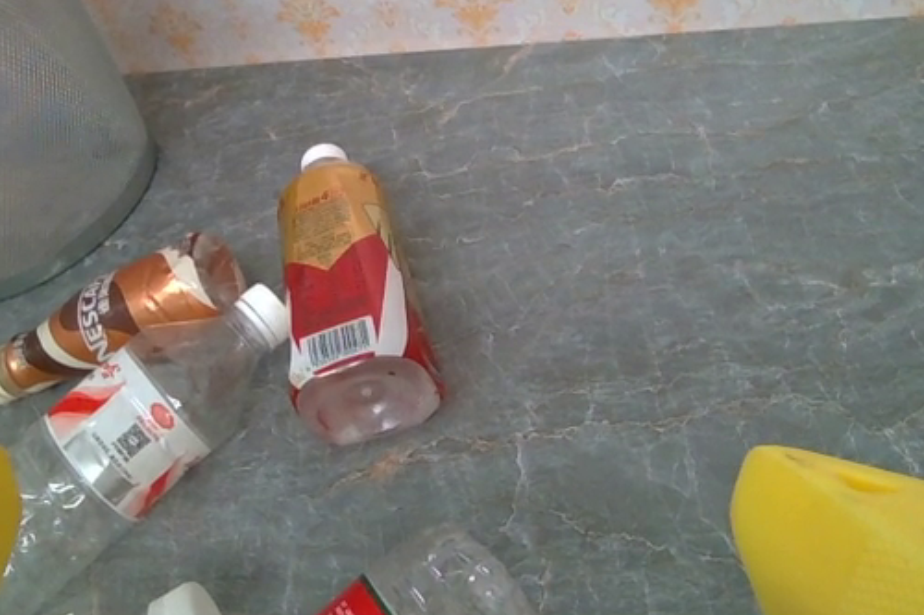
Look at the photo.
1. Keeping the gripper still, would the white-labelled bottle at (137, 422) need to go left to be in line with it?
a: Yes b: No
b
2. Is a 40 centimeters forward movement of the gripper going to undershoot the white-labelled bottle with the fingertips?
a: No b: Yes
a
